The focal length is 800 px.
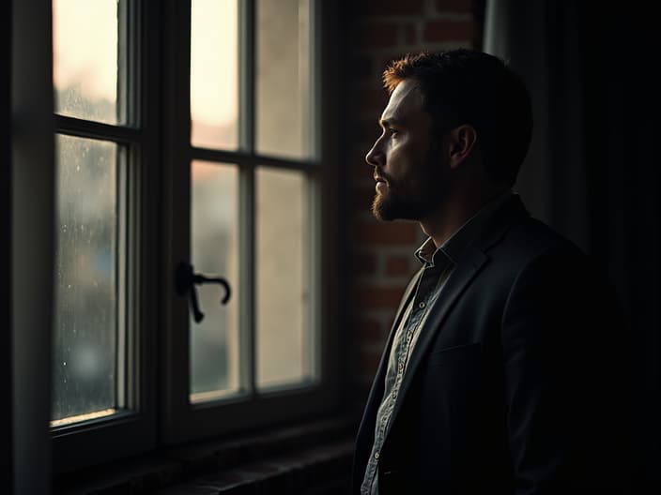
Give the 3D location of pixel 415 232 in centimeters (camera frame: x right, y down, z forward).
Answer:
(24, -4, 229)

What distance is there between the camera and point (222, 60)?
81.0 inches

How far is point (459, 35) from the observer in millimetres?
2244

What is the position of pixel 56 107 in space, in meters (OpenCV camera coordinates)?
(-0.57, -0.29, 1.67)

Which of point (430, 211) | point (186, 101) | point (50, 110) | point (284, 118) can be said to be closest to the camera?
point (50, 110)

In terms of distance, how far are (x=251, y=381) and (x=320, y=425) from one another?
0.25 m

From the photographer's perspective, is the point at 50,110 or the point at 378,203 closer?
the point at 50,110

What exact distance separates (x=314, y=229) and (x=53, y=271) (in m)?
1.05

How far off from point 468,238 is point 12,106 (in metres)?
0.86

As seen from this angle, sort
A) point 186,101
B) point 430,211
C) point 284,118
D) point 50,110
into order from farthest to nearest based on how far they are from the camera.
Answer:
point 284,118 → point 186,101 → point 430,211 → point 50,110

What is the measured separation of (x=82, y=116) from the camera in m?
1.73

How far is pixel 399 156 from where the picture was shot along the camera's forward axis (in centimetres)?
166

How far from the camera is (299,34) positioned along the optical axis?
229 cm

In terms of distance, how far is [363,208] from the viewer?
2363mm

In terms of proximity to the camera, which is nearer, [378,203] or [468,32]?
[378,203]

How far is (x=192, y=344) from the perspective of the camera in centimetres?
203

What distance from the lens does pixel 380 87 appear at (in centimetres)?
234

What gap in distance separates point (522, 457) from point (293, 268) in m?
1.16

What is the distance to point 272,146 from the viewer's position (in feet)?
7.38

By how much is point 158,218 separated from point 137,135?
200mm

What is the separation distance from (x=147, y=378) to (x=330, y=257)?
0.71 meters

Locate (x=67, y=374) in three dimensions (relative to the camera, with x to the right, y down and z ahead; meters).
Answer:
(-0.56, 0.27, 1.70)
